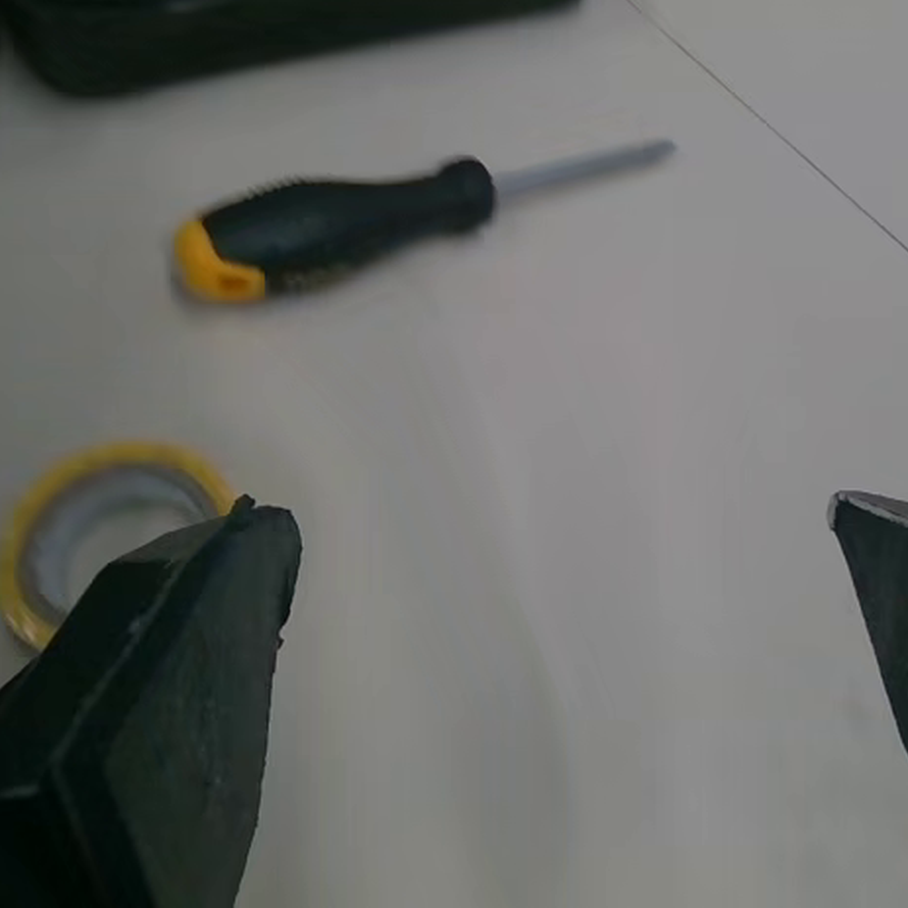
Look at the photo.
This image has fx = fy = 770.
The side of the image the tool case at (99, 30) must move toward to reach the handle is the right.
the on-screen vertical direction for getting the yellow tape roll to the tool case at (99, 30) is up
With the camera unmoved, the horizontal direction the yellow tape roll must move in to be centred is right.
